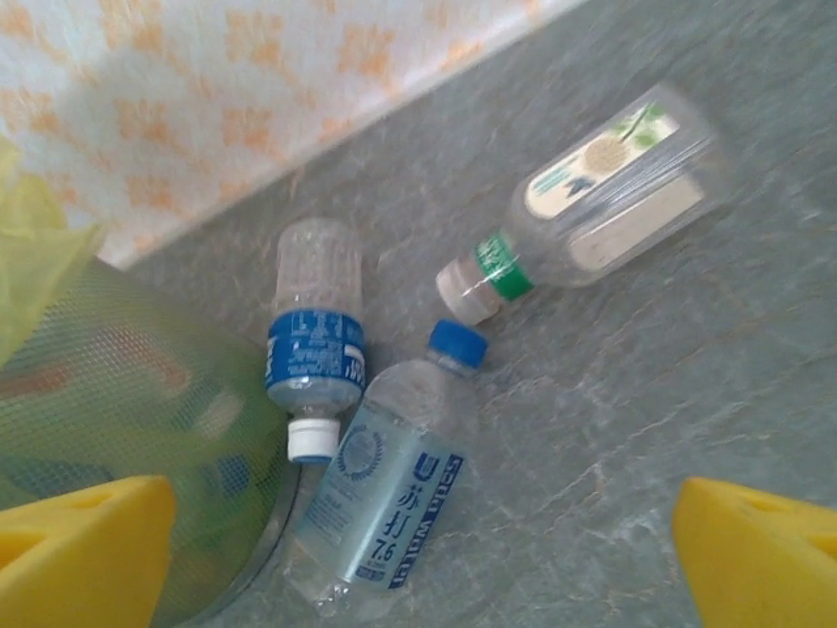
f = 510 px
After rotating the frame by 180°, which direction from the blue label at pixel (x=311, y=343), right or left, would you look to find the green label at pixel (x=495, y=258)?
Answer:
Left.
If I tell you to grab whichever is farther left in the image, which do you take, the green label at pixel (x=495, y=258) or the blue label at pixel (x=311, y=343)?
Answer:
The blue label.
